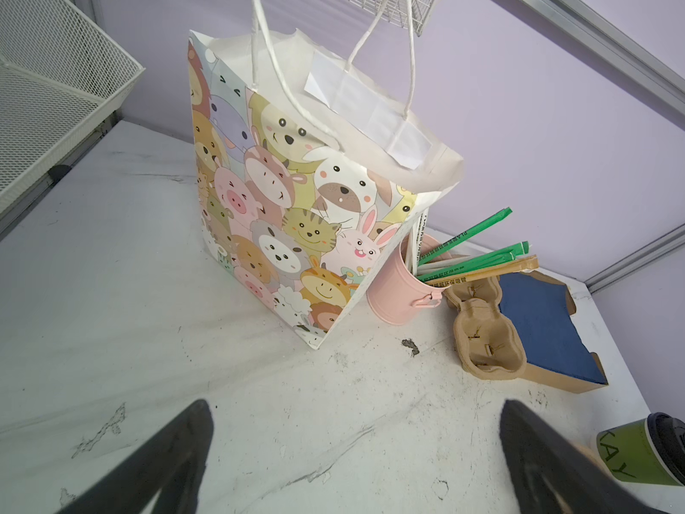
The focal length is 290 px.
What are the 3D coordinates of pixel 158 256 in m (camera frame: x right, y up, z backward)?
(-0.242, 0.001, -0.398)

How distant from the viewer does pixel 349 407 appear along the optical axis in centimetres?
37.5

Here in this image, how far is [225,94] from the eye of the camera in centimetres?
22.4

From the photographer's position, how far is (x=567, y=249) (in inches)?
27.59

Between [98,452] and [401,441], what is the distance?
319 millimetres

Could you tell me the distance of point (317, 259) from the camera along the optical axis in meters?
0.279

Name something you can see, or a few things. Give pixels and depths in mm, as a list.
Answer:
- takeout coffee (644, 449): 394 mm

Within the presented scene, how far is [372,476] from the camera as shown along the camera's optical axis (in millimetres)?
342

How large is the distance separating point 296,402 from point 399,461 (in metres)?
0.147

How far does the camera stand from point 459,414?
422mm

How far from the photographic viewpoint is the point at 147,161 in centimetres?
47.4

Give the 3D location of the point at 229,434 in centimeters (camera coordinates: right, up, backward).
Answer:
(-12.0, -17.7, -32.0)

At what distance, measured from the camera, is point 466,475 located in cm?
37.7

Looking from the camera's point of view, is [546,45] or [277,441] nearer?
[277,441]

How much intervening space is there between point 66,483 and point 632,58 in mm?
797

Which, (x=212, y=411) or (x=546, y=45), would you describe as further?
(x=546, y=45)

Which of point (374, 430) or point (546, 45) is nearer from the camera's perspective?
point (374, 430)

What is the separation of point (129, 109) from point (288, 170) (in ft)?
1.553
